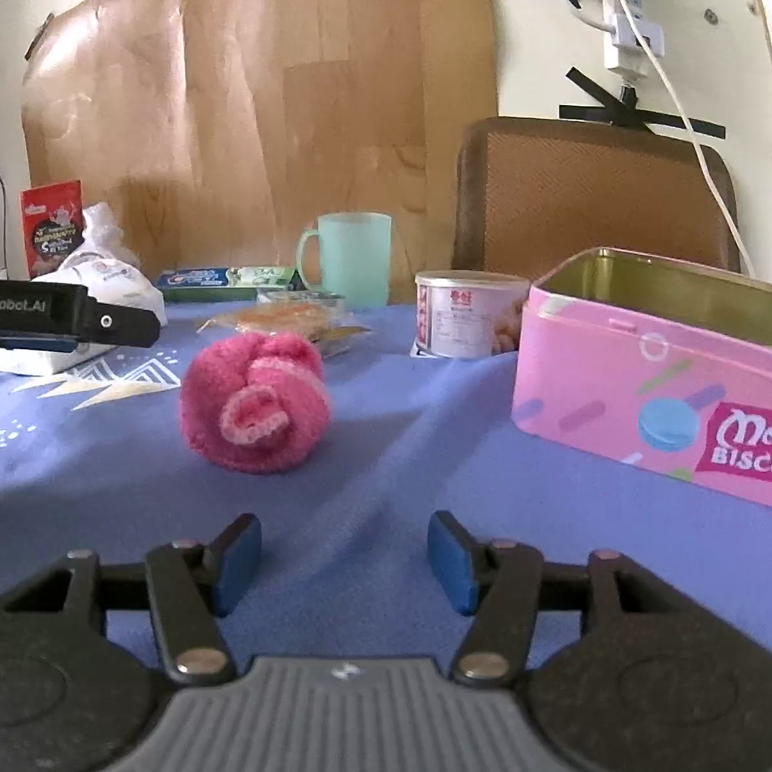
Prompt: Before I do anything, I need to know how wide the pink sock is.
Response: 6.4 cm.

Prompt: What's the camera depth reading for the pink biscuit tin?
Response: 14.7 cm.

